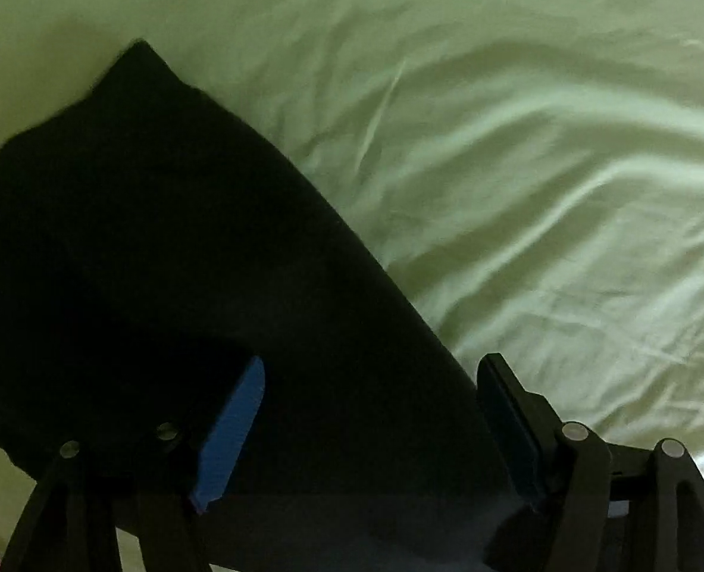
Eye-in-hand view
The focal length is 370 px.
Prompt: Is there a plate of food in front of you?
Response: No, there isn't.

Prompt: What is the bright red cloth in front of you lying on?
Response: The cloth is black, not red; it's on a pale green sheet.

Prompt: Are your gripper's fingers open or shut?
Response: Your gripper's fingers are open, with a wide gap between them.

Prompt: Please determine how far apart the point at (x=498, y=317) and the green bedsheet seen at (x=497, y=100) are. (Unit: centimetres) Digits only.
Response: 9.4

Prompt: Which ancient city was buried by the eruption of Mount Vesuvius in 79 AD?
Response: Pompeii (Herculaneum was buried too).

